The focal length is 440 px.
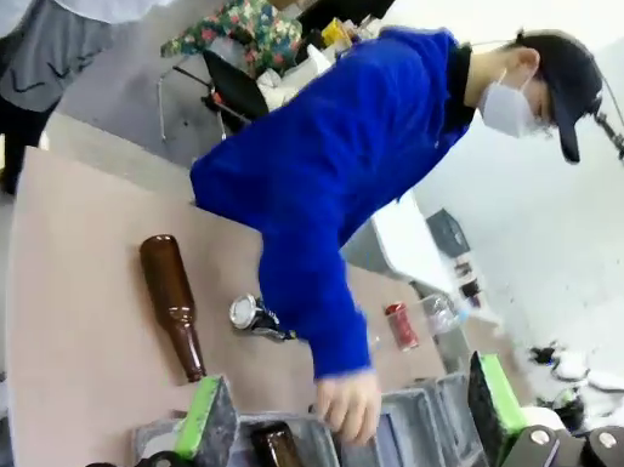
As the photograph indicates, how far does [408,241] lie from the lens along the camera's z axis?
65.56 inches

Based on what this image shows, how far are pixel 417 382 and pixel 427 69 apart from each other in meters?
0.758

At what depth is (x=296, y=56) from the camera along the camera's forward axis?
90.82 inches

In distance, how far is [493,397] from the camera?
10.7 centimetres

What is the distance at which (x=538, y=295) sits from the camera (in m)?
3.394

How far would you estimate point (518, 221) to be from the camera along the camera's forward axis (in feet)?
12.239

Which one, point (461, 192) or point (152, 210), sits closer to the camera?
point (152, 210)

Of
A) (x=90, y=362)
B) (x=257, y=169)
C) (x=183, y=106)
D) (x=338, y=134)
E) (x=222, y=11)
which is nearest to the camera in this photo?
(x=90, y=362)

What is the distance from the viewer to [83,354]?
43.3cm

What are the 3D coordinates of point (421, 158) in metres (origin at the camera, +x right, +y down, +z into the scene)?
(0.211, -0.147, 0.826)

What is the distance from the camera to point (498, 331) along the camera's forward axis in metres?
2.629

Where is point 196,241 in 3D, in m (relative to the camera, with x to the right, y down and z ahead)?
(-0.183, 0.012, 0.681)

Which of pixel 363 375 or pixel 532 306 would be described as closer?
pixel 363 375

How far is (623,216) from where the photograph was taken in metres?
3.084

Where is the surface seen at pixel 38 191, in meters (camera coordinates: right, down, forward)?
(-0.343, -0.057, 0.478)

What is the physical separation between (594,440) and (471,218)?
4.075 m

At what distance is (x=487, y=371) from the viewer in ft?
0.387

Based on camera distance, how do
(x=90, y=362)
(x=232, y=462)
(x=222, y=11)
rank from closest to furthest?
(x=90, y=362)
(x=232, y=462)
(x=222, y=11)

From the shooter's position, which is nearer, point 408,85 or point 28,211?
point 28,211

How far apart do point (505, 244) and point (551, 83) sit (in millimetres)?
3373

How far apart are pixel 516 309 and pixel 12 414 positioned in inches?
149.23

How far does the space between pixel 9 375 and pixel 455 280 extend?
2259 millimetres

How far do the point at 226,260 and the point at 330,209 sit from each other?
0.226 metres
